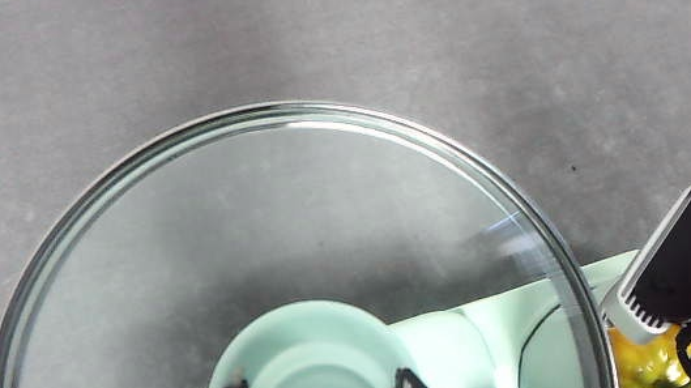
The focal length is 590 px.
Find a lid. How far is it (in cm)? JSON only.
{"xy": [250, 212], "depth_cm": 16.4}
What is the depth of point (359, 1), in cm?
53.8
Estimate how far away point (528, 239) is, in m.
0.160
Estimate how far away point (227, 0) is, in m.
0.530
